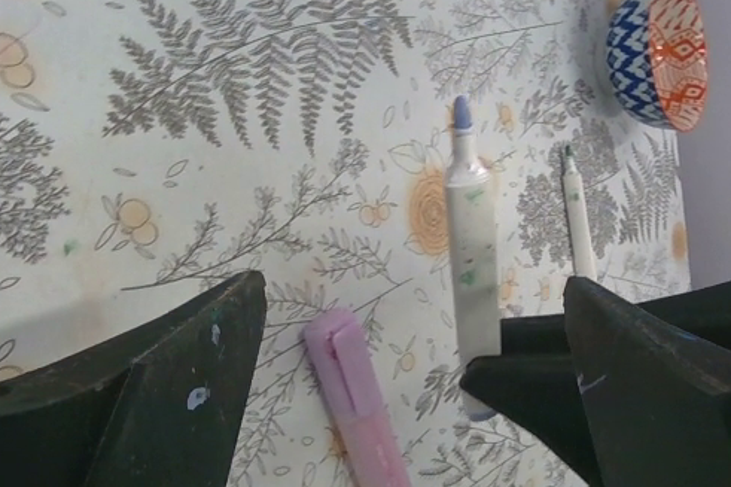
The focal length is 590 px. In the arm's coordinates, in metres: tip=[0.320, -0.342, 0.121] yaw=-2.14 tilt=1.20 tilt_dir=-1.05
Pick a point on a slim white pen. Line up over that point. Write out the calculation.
Slim white pen: at (468, 186)
Spot straight below the gripper: (210, 283)
Gap right in the picture ≈ 0.003 m
Gap up in the picture ≈ 0.025 m
Picture right, in the arm's axes = (cos(yaw), sin(yaw)) = (cos(-2.14), sin(-2.14)) = (-0.539, -0.842)
Picture up, in the arm's axes = (-sin(yaw), cos(yaw)) = (0.842, -0.539)
Move = gap right × picture right + gap up × picture up = 0.003 × (-0.539, -0.842) + 0.025 × (0.842, -0.539) = (0.019, -0.016) m
New position = tip + move = (0.320, -0.342) + (0.019, -0.016) = (0.339, -0.358) m
Distance to move = √(0.019² + (-0.016)²) = 0.025 m
Lined up before moving (within 0.02 m)? 0.025 ≥ 0.02, so no
